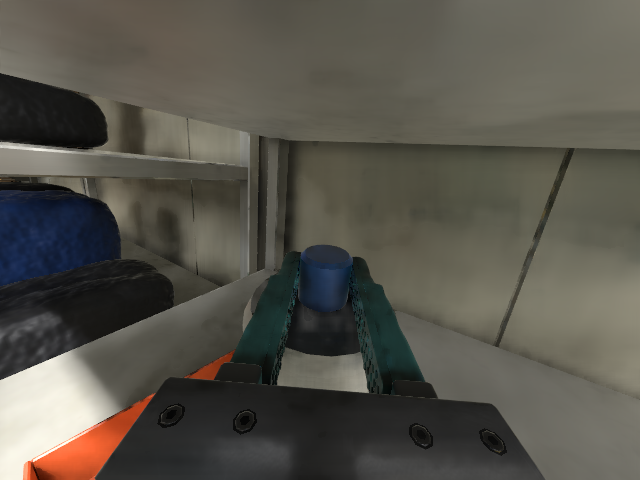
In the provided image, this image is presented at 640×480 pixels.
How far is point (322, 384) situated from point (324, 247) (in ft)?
0.258

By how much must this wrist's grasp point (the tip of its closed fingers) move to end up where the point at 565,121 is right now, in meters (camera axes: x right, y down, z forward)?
(0.203, -0.117, 0.026)

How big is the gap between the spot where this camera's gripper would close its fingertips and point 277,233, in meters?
0.414

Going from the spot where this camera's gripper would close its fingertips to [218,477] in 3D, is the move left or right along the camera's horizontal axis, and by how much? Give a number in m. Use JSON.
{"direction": "left", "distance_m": 0.021}

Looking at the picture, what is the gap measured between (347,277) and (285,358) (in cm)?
5.7

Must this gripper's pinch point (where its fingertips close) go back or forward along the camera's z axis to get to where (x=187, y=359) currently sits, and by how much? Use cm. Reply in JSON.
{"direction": "forward", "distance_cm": 14.0}

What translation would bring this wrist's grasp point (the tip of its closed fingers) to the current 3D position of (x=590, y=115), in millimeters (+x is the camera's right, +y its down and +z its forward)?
(200, -112, 6)

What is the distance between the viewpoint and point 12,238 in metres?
0.516

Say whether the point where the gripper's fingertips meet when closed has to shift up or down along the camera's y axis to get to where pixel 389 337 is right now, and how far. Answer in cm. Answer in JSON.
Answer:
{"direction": "down", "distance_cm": 2.0}

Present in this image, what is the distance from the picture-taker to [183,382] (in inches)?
2.15

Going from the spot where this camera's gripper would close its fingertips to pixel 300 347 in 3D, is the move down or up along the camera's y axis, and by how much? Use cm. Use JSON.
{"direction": "down", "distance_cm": 3.8}

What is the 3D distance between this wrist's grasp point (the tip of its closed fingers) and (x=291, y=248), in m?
0.456

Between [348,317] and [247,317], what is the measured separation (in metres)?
0.063

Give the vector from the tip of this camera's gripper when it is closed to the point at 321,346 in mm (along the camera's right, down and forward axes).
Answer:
(-3, 38, -46)

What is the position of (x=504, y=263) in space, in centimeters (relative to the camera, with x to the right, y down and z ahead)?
(30.6, 3.9, 38.2)

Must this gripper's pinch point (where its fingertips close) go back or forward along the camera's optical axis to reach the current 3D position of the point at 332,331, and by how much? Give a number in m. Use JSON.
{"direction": "back", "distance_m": 0.036}

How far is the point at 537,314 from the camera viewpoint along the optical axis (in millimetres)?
373

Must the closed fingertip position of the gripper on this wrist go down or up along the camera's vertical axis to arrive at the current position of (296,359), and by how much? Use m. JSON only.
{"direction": "down", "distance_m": 0.043}

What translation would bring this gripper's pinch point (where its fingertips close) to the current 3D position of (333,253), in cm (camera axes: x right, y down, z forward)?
(0.5, -0.9, -1.9)

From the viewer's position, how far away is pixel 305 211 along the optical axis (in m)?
0.569
